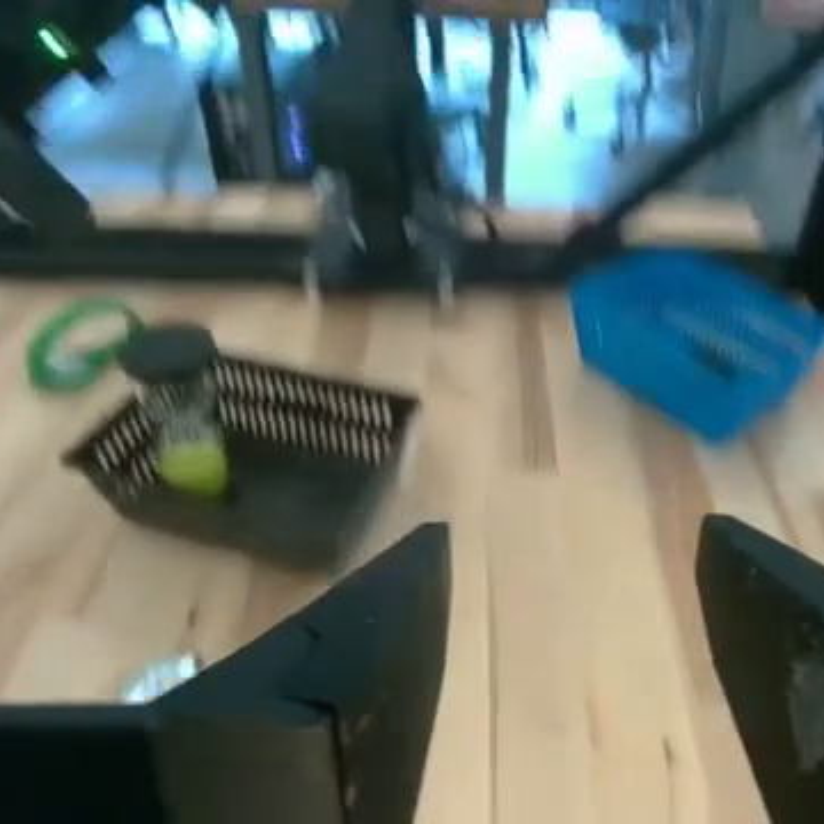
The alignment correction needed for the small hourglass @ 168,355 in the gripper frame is 180 mm left and 39 mm down.
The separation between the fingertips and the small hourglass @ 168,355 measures 312 mm.
